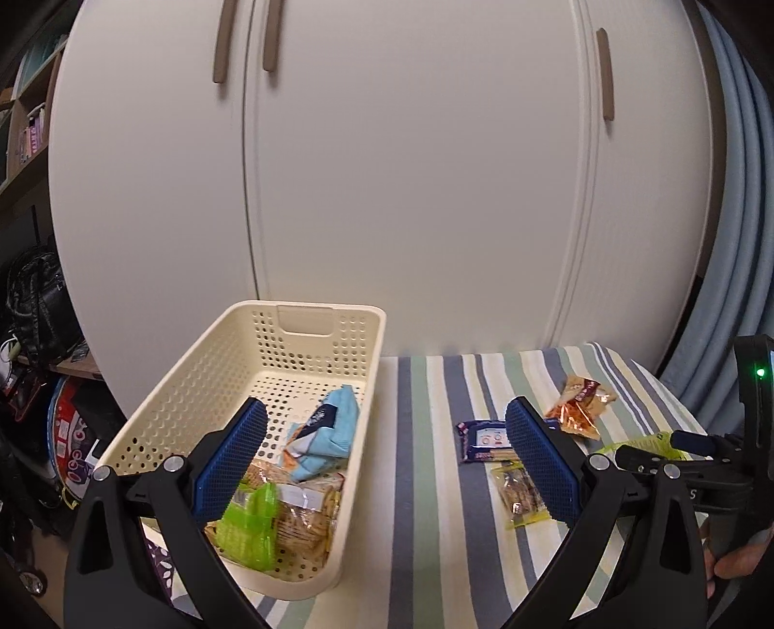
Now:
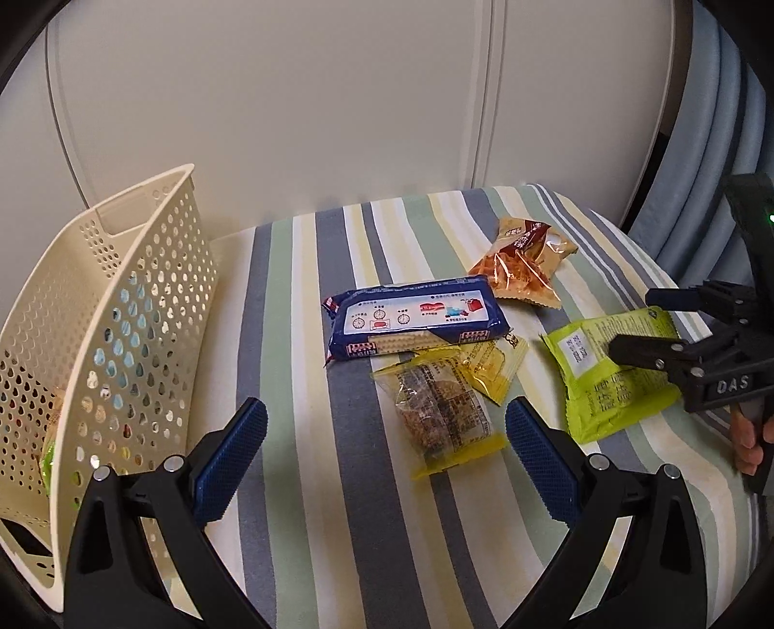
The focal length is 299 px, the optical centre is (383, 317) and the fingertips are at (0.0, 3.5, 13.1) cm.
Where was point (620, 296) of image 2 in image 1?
[643, 428]
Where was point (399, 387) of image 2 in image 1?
[506, 478]
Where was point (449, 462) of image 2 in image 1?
[526, 521]
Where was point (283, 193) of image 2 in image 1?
[419, 334]
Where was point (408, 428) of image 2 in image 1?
[507, 501]
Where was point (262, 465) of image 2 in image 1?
[414, 519]
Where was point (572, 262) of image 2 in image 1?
[612, 407]
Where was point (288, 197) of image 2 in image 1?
[422, 337]
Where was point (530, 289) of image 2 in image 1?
[582, 427]
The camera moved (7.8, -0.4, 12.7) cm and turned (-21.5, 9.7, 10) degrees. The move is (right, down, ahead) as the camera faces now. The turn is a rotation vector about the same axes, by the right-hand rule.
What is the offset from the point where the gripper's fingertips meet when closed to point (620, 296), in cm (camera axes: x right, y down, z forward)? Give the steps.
Match in image 1: (643, 428)
Lens distortion: too large to triangulate
Depth ~ 23.4 cm
Right of the camera ~ 24.2 cm
Down from the camera ~ -2.1 cm
Offset = (right, down, depth) - fingertips = (24.2, -2.1, 23.4) - (0.0, 3.5, 13.1) = (24.2, -5.6, 10.3) cm
Is that point where the fingertips would close? no
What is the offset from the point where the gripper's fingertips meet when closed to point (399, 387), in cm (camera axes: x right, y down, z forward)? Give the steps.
Match in image 1: (506, 478)
Lens distortion: too large to triangulate
Depth ~ 16.0 cm
Right of the camera = (x - centre x) * depth / focal length = (399 - 383) * 16.0 / 299 = 0.9 cm
Down from the camera = (y - centre y) * depth / focal length = (387 - 317) * 16.0 / 299 = 3.7 cm
Offset = (right, down, depth) - fingertips = (0.9, 3.7, 16.0) - (0.0, 3.5, 13.1) = (0.9, 0.2, 2.9) cm
Is that point where the fingertips would close? no
